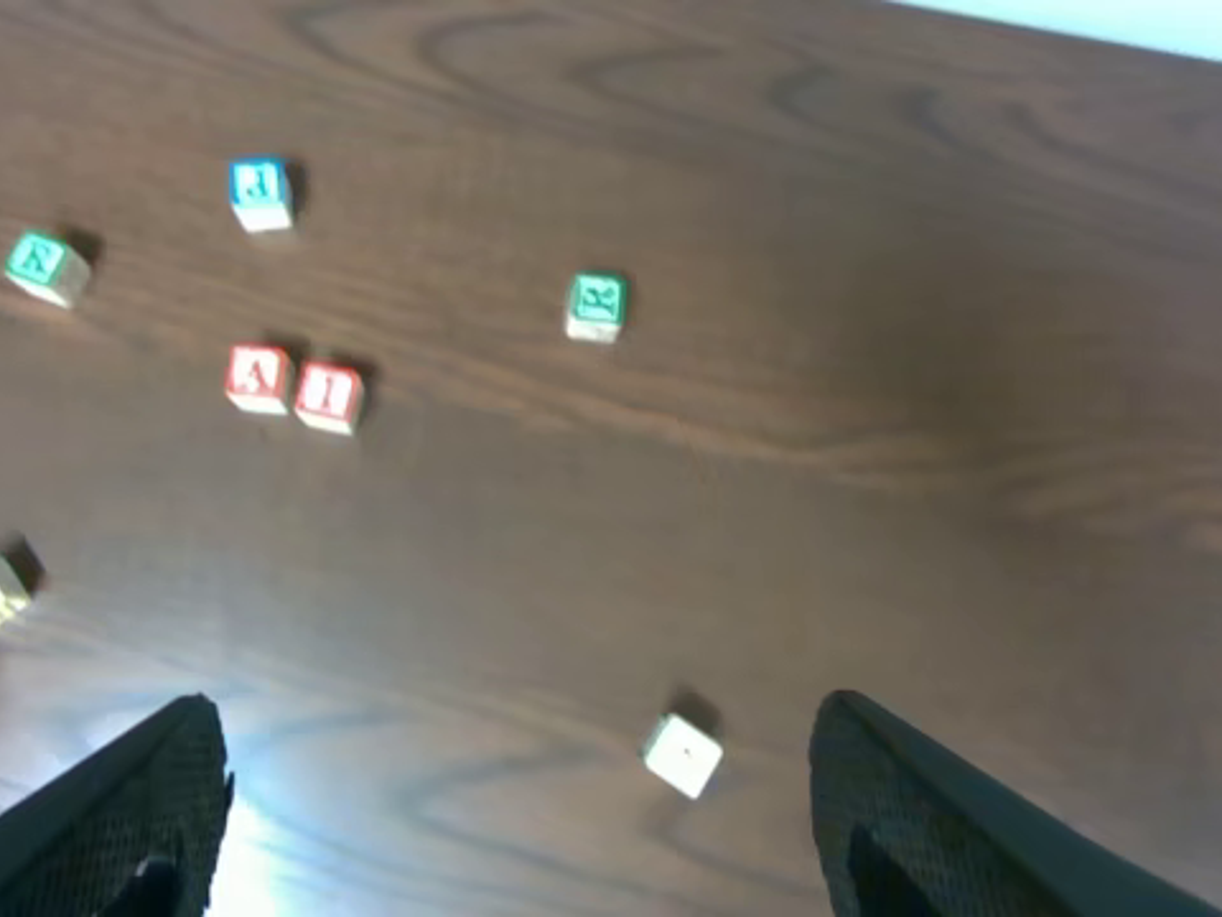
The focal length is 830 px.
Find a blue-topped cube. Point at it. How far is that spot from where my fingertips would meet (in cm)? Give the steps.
Where the fingertips would meet: at (505, 758), depth ≈ 9.5 cm
Blue-topped cube: at (263, 194), depth ≈ 49.5 cm
Ahead = object depth - fingertip depth = 49.5 - 9.5 = 40.0 cm
Right of the fingertips ≈ -14.6 cm
Down from the fingertips ≈ -19.1 cm
Straight-line distance = √(ahead² + right² + down²) = √(40.0² + (-14.6)² + (-19.1)²) = 46.7 cm
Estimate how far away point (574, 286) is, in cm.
51.1
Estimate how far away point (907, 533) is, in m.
0.496
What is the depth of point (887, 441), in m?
0.507
